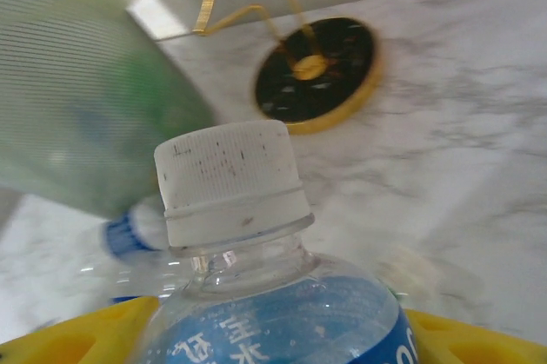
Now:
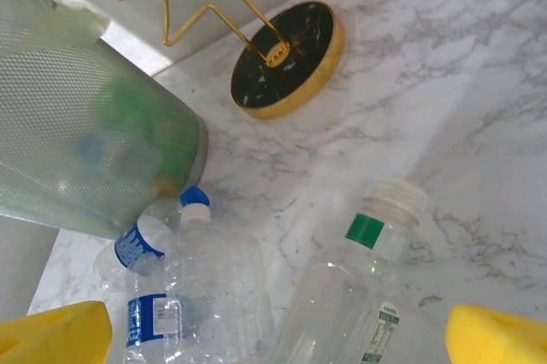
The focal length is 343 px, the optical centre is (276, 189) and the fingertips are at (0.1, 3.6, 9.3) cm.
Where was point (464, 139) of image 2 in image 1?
[484, 220]
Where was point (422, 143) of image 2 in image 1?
[441, 211]
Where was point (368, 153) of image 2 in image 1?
[386, 204]
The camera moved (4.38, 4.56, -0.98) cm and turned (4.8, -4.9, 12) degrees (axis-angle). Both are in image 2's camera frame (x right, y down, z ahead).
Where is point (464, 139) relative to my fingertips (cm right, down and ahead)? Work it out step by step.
In image 1: (484, 220)
Lens distortion: small
With the camera's turn undone = (484, 220) rotated by (-4.8, 4.9, -12) degrees = (533, 202)
Disparity in x = 533 - 464 = 69 px
Pixels from centre = 533 - 276 = 257 px
Depth = (focal length × move right - pixels from centre × move ahead) / disparity = (343 × 4.38 - 257 × (-0.98)) / 69 = (1502.34 - (-251.86)) / 69 = 1754.2 / 69 = 25.4 cm
Right of the camera ≈ 14.1 cm
Down from the camera ≈ -3.8 cm
Offset = (right, down, depth) - fingertips = (14.1, -3.8, 25.4) - (0.1, 3.6, 9.3) = (14.0, -7.4, 16.1) cm
Between the fingers? no
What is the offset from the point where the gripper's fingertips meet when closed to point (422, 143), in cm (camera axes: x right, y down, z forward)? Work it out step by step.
In image 1: (441, 211)
Lens distortion: small
With the camera's turn undone = (441, 211) rotated by (-4.8, 4.9, -12) degrees = (484, 202)
Disparity in x = 484 - 422 = 62 px
Pixels from centre = 484 - 276 = 208 px
Depth = (focal length × move right - pixels from centre × move ahead) / disparity = (343 × 4.38 - 208 × (-0.98)) / 62 = (1502.34 - (-203.84)) / 62 = 1706.18 / 62 = 27.5 cm
Right of the camera = (x - centre x) × depth / focal length = (422 - 276) × 27.5 / 343 = 11.7 cm
Down from the camera = (y - centre y) × depth / focal length = (143 - 189) × 27.5 / 343 = -3.7 cm
Offset = (right, down, depth) - fingertips = (11.7, -3.7, 27.5) - (0.1, 3.6, 9.3) = (11.6, -7.3, 18.2) cm
Between the fingers? no
